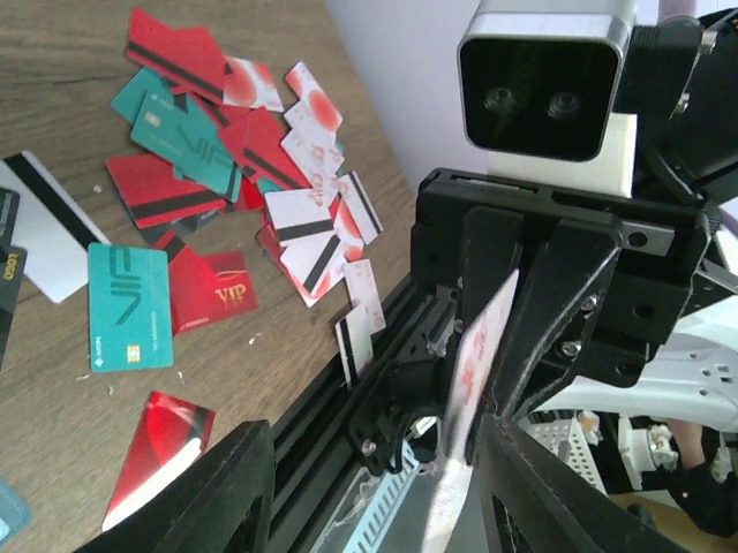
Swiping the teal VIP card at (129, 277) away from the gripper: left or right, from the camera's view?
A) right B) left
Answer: B)
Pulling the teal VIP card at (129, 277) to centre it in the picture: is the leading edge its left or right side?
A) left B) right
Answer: B)
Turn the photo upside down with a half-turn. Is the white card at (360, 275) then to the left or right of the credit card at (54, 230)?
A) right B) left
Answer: B)
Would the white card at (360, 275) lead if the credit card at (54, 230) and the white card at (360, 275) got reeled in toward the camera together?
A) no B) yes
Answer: A)
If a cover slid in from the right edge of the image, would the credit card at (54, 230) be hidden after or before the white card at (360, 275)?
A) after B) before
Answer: A)
